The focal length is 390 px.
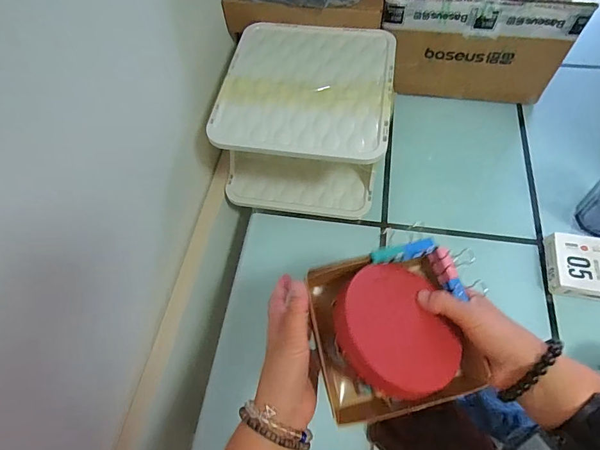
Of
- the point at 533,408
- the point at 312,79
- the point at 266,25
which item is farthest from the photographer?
the point at 266,25

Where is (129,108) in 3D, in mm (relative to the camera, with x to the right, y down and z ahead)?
(-206, -141, 469)

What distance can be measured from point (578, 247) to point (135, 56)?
63.8 centimetres

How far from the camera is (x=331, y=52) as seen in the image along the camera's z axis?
587mm

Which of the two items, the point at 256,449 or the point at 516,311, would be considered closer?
the point at 256,449

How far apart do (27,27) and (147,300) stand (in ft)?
1.086

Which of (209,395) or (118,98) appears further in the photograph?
(209,395)

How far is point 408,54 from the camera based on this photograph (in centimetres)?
66.4

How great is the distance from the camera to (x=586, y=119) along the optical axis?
0.708 m

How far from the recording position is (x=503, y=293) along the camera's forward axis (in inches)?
21.97

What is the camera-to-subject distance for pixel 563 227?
594 millimetres

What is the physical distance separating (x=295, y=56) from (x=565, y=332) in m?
0.534

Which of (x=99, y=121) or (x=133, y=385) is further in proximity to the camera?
(x=133, y=385)

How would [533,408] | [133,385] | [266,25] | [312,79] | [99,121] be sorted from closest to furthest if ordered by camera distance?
[533,408]
[99,121]
[133,385]
[312,79]
[266,25]

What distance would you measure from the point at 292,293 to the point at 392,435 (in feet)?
0.798

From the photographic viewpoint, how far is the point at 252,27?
0.621 metres

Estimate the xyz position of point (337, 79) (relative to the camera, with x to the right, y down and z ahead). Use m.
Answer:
(0.054, -0.209, 0.559)

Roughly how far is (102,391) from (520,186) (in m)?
0.667

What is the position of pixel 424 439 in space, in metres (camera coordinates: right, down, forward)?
(0.142, 0.245, 0.444)

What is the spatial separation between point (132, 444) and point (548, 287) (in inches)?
23.16

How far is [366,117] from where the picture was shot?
0.514 metres

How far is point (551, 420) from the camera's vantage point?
302 mm

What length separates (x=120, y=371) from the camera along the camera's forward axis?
481mm
